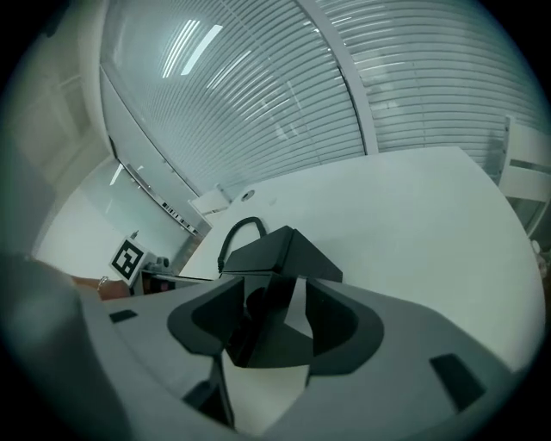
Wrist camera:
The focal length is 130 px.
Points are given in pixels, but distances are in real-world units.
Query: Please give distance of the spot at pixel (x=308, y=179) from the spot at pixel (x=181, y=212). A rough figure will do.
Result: 179 centimeters.
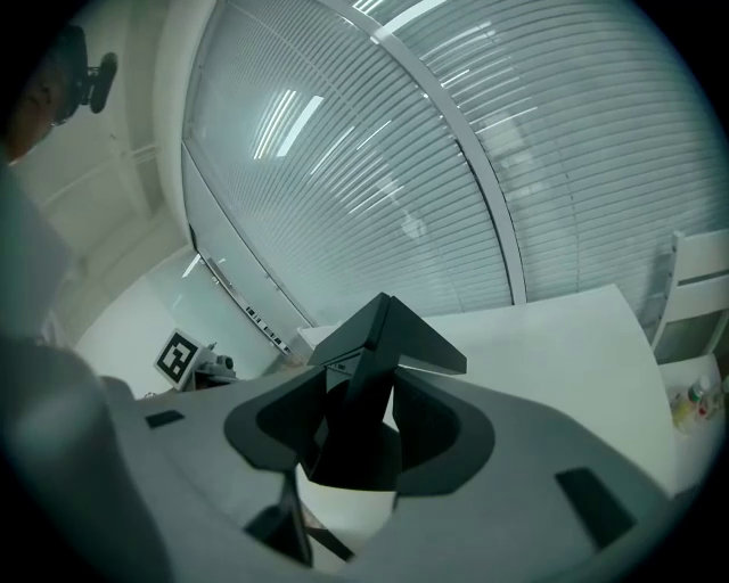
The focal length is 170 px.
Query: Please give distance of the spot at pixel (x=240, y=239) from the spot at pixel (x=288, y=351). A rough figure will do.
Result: 261 centimeters.
